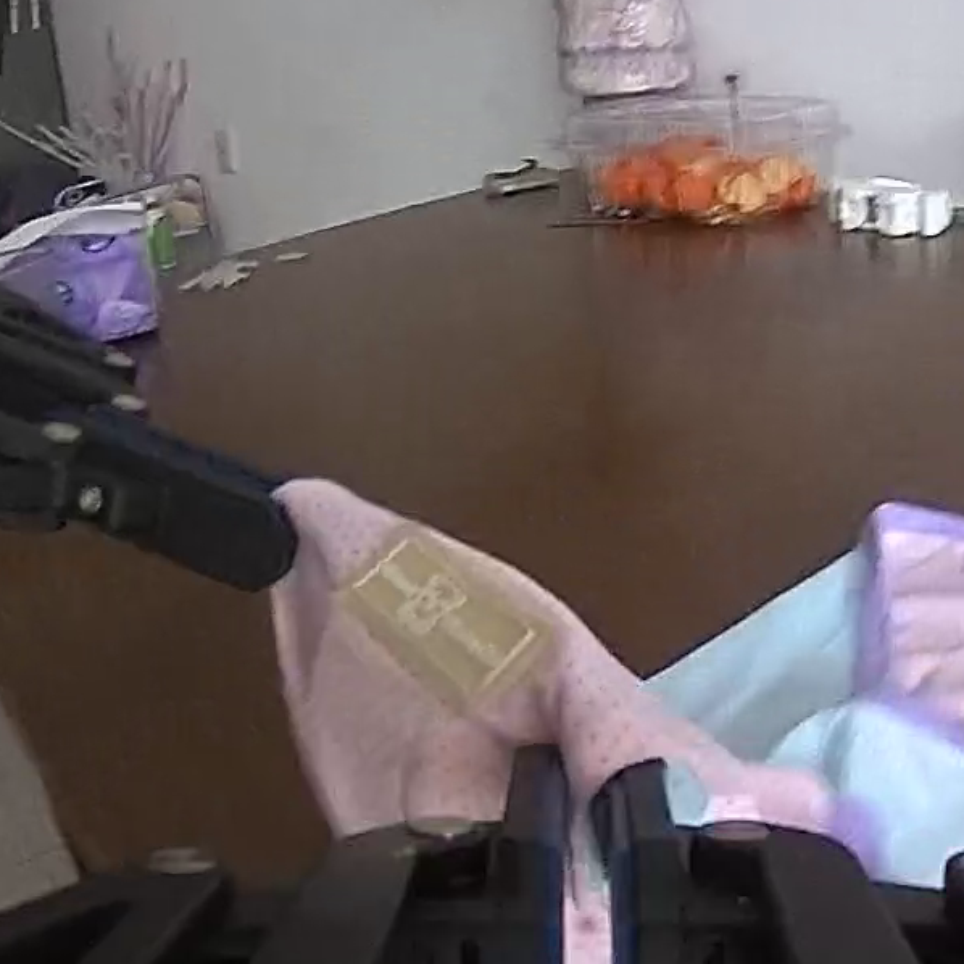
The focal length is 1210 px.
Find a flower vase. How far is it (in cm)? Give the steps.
Position in the image: (626, 34)
Endpoints: (556, 20), (685, 6)
Apparent size = sqrt((685 - 556)**2 + (20 - 6)**2) = 130 px
True size ~ 12.3 cm
Distance from the camera = focal length * true size / apparent size = 1210 * 12.3 / 130 = 114.5 cm
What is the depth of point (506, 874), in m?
0.102
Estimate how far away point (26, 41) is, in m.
2.844
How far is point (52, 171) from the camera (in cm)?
267.5
